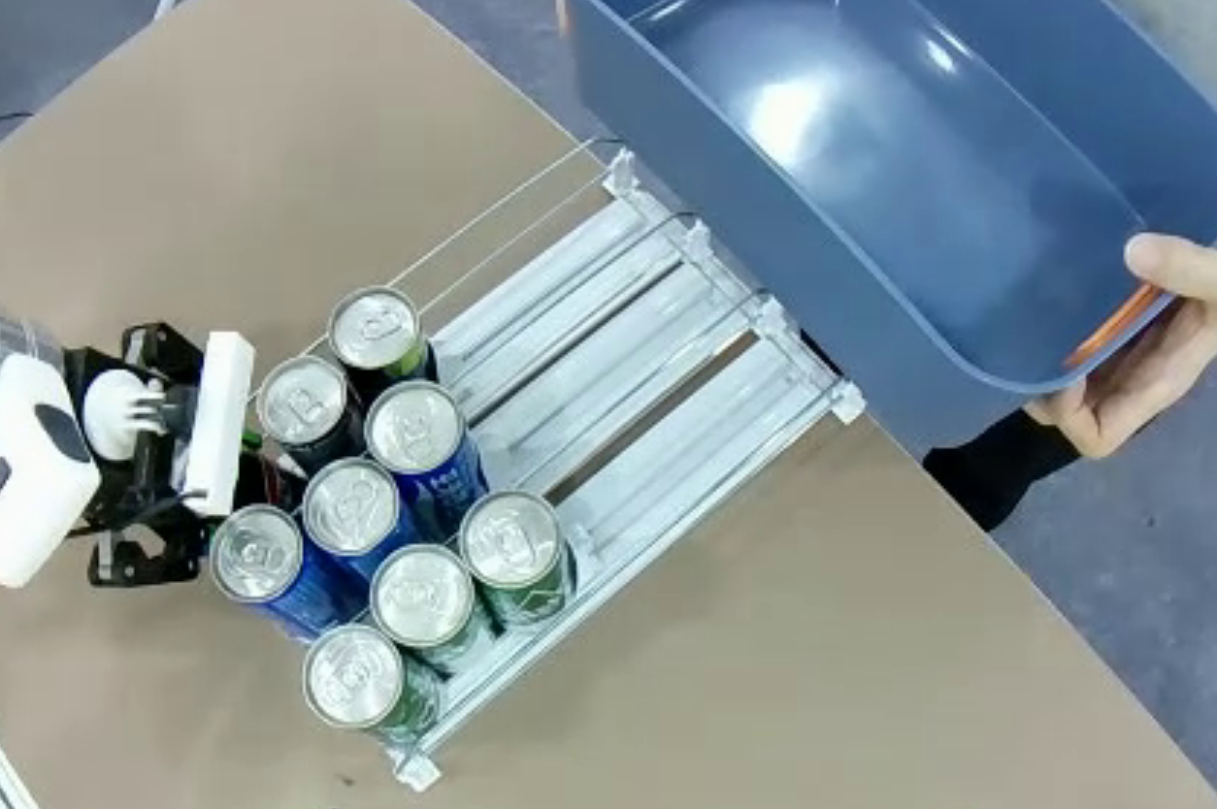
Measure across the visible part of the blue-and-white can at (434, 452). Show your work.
Real span ≈ 4.3 cm
Edge pixels: (398, 480), (465, 429)
Apparent span = √((465 − 398)² + (480 − 429)²) = 84 px
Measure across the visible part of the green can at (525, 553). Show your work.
Real span ≈ 4.7 cm
Edge pixels: (476, 578), (562, 535)
Apparent span = √((562 − 476)² + (578 − 535)²) = 96 px
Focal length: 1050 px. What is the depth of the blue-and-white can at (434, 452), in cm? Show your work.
Depth = focal length × real span ÷ apparent span = 1050 × 4.3 ÷ 84 = 53.8 cm
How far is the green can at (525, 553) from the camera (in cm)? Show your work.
Depth = focal length × real span ÷ apparent span = 1050 × 4.7 ÷ 96 = 51.4 cm
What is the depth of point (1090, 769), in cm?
62.5
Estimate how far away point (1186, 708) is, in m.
1.55
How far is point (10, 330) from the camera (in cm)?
38.6
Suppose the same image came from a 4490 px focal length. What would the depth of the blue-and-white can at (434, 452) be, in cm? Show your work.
Depth = focal length × real span ÷ apparent span = 4490 × 4.3 ÷ 84 = 229.8 cm
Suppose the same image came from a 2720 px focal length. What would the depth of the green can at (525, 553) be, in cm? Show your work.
Depth = focal length × real span ÷ apparent span = 2720 × 4.7 ÷ 96 = 133.2 cm
